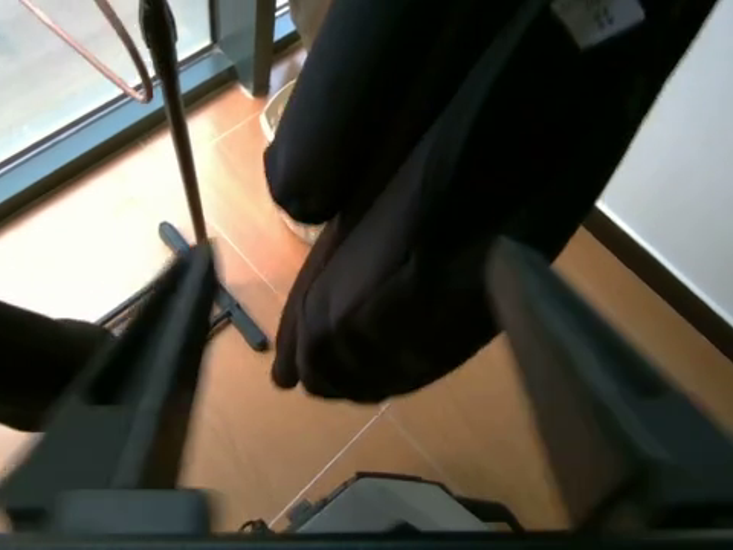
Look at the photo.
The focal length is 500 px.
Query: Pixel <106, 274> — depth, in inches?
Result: Maybe 43.9 in.
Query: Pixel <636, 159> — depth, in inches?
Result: Maybe 46.3 in.
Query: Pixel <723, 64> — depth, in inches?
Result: Maybe 37.1 in.
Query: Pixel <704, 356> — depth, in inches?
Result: Maybe 51.5 in.
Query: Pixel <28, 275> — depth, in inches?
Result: Maybe 42.3 in.
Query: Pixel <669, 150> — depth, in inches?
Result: Maybe 43.6 in.
